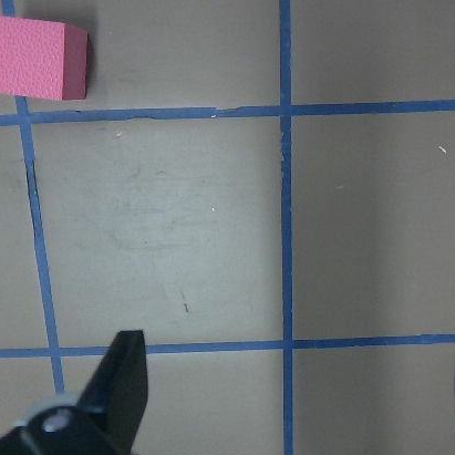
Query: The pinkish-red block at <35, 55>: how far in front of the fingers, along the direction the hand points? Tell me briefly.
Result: Looks like 270 millimeters.
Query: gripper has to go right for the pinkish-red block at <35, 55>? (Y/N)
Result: N.
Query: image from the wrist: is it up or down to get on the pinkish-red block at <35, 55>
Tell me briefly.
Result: Up in the wrist-cam view.
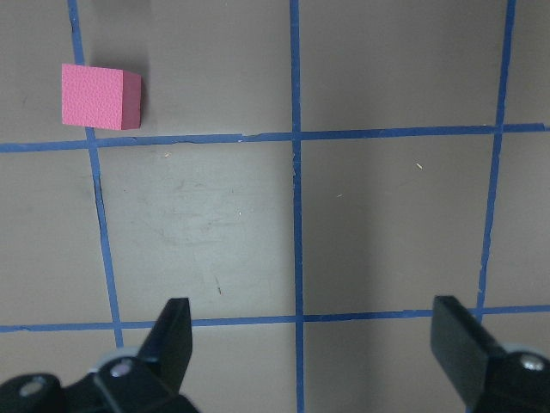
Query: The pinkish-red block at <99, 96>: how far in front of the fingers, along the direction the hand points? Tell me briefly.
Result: Looks like 264 millimeters.
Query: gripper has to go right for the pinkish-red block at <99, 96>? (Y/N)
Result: N.
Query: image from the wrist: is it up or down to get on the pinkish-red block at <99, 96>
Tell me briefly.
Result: Up in the wrist-cam view.
